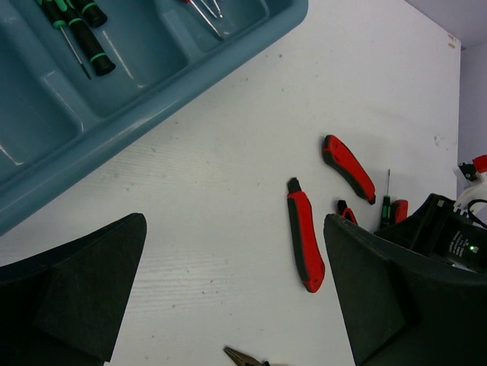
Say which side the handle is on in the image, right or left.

right

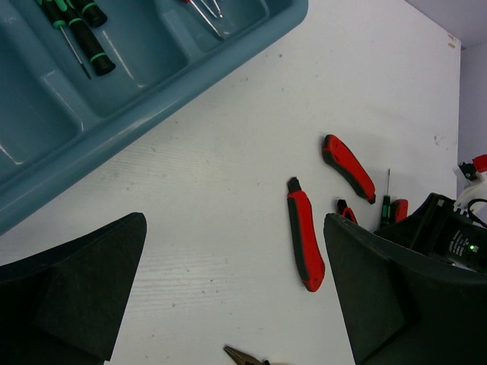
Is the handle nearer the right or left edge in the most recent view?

right

